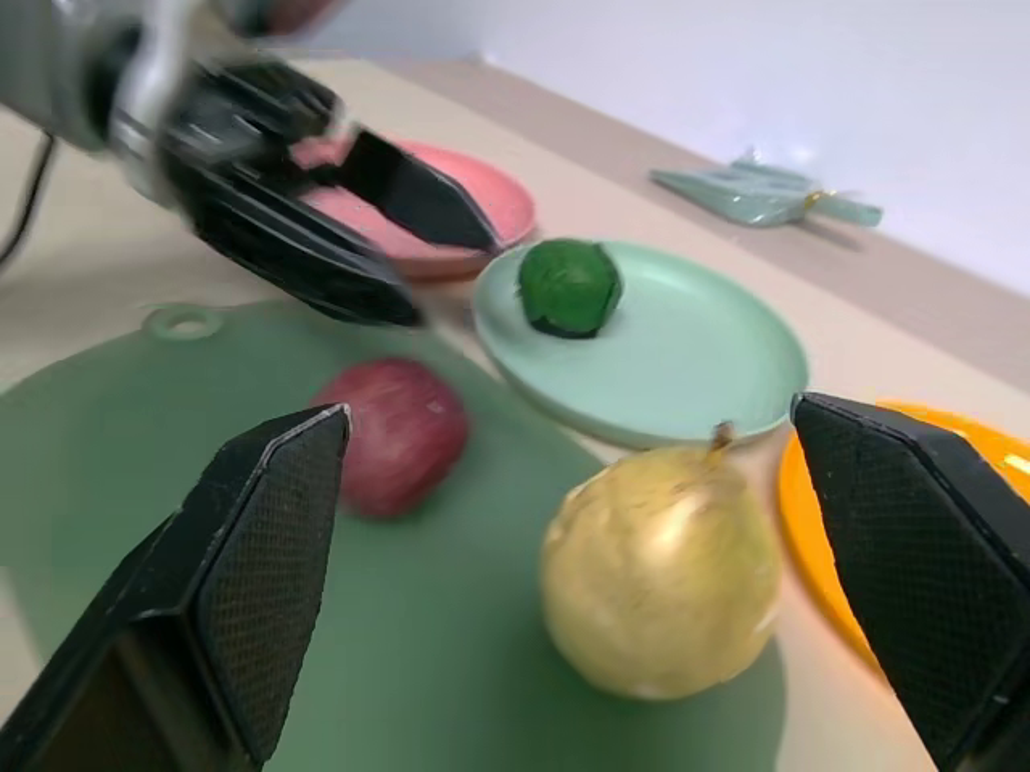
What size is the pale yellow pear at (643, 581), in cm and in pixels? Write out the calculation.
Real span ≈ 7.3 cm
Edges: (546, 620), (774, 530)
Span in the image = √((774 - 546)² + (620 - 530)²) = 245 px
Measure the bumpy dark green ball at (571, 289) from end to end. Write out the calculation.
Real span ≈ 5.9 cm
Edges: (520, 289), (622, 289)
Span in the image = 622 - 520 = 102 px
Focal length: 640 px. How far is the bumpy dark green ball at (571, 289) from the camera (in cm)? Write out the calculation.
Depth = focal length × real span / span in the image = 640 × 5.9 / 102 = 37.0 cm
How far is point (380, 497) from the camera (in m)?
0.22
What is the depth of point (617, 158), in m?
0.65
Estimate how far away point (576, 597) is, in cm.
18.2
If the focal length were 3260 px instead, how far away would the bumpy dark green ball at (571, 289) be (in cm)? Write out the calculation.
Depth = focal length × real span / span in the image = 3260 × 5.9 / 102 = 188.6 cm
